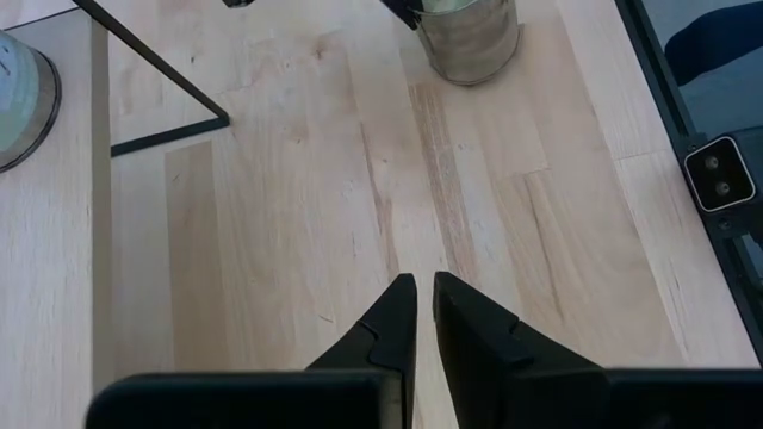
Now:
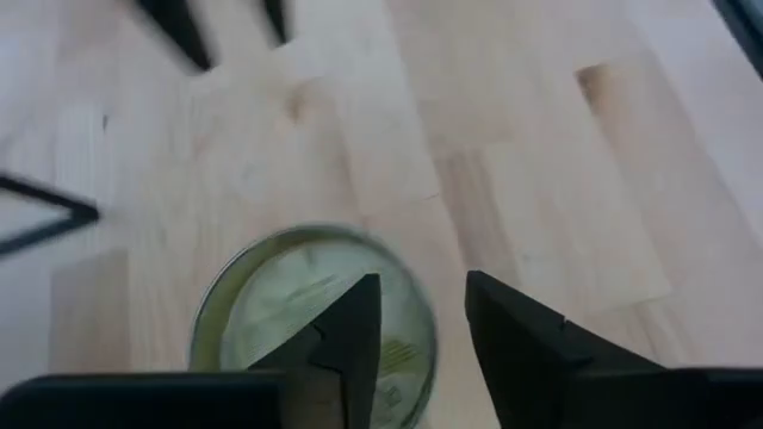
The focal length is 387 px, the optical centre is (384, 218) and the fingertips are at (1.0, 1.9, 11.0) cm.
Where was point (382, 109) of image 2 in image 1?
[376, 52]
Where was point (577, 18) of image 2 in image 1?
out of view
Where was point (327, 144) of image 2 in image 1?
[339, 77]
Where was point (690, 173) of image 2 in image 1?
[571, 97]
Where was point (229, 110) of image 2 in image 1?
[276, 51]
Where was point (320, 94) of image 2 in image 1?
[336, 42]
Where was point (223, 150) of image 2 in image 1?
[271, 79]
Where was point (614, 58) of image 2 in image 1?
[533, 20]
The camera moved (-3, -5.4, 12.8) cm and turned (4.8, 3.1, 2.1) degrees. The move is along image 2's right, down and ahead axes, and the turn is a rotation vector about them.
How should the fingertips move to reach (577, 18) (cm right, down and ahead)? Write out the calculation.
Same point in image 1: out of view, so can't triangulate
Estimated depth: about 23.9 cm
Right of the camera: about 12.1 cm
Down from the camera: about -12.5 cm
Offset = (right, down, depth) - fingertips = (12.1, -12.5, 23.9) - (1.0, 1.9, 11.0) = (11.1, -14.4, 12.9) cm
Between the fingers? no
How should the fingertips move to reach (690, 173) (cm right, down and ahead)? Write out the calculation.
Same point in image 1: (571, 97)
Lens distortion: small
Corrected for the turn = (571, 97) rotated by (-4.8, -3.1, -2.1) degrees = (538, 128)
Disparity in x = 538 - 690 = -152 px
Pixels from centre = 538 - 384 = 154 px
Depth = (focal length * move right - pixels from centre * move ahead) / disparity = (387 * (-3) - 154 * 12.8) / (-152) = (-1161 - 1971.2) / (-152) = -3132.2 / (-152) = 20.6 cm
Right of the camera: about 16.5 cm
Down from the camera: about -2.4 cm
Offset = (right, down, depth) - fingertips = (16.5, -2.4, 20.6) - (1.0, 1.9, 11.0) = (15.5, -4.3, 9.6) cm
Between the fingers? no
